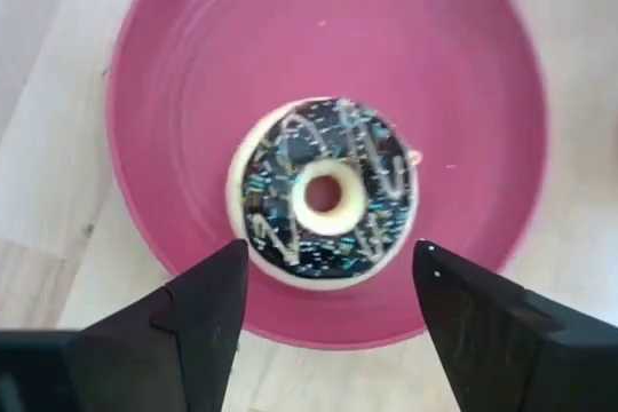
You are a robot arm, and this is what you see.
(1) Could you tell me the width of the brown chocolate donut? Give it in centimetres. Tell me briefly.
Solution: It measures about 8.1 cm.
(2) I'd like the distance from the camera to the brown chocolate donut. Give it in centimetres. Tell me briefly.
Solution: Depth: 15.9 cm.
